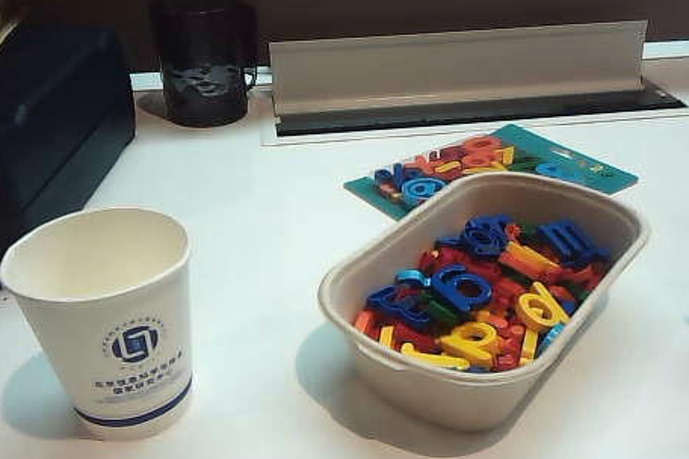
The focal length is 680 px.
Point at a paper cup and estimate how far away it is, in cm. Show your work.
Position in the image: (95, 280)
Edges: (92, 210), (98, 437)
Apparent size = sqrt((98 - 92)^2 + (437 - 210)^2) = 227 px
Real size ≈ 10.1 cm
Distance = focal length * real size / apparent size = 680 * 10.1 / 227 = 30.3 cm
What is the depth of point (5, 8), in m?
0.55
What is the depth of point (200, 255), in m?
0.44
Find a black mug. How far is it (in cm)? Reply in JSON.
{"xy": [206, 35], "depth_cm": 57.9}
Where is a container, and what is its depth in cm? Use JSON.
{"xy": [448, 397], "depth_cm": 28.4}
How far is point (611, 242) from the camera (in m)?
0.38
